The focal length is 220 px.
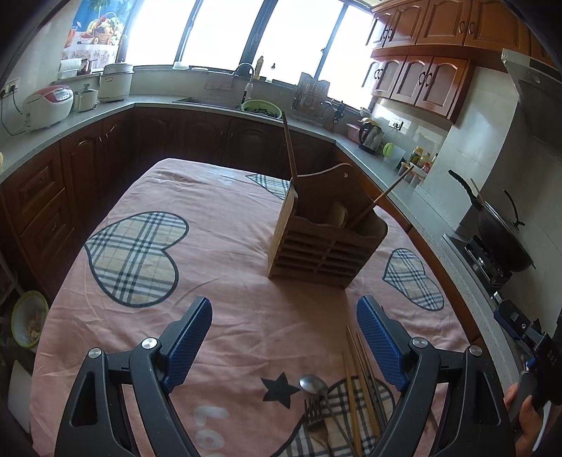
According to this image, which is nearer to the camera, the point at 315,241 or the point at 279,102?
the point at 315,241

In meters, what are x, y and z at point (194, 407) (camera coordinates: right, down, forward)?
(-0.097, 0.186, 0.180)

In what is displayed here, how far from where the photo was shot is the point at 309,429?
197 mm

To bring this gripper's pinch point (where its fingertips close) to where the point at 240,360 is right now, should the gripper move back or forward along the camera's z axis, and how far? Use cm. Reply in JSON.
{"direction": "forward", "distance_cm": 11.8}

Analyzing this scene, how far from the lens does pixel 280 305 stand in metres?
0.333

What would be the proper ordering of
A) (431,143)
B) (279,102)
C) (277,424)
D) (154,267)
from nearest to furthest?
(277,424)
(154,267)
(431,143)
(279,102)

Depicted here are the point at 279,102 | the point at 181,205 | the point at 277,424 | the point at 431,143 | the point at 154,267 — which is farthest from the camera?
the point at 279,102

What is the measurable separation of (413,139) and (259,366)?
1.883 metres

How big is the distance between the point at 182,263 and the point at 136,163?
149.5 centimetres

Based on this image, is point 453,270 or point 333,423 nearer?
point 333,423

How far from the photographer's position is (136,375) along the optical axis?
0.179 feet

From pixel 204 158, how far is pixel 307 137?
0.723m

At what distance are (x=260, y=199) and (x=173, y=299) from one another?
0.342 meters

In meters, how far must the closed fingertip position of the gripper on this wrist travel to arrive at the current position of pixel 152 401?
0.095

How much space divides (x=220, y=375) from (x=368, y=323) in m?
0.206

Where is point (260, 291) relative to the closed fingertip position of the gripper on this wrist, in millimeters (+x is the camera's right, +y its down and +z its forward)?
(-33, 45, 211)

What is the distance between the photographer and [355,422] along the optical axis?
209 millimetres

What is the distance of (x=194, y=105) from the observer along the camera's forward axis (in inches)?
45.22

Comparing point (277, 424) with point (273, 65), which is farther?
point (273, 65)

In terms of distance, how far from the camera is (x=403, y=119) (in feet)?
4.916

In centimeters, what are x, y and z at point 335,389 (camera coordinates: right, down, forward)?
(7.6, 20.5, 24.9)

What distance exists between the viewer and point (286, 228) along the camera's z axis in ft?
1.014

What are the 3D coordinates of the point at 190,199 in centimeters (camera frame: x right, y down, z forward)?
(-20.6, -9.6, 46.6)

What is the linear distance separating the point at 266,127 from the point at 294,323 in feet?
4.355

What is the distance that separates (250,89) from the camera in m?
1.374

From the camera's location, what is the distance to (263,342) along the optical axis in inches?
10.91

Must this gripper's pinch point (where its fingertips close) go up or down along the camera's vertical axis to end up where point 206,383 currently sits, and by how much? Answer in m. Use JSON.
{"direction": "down", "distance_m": 0.131}
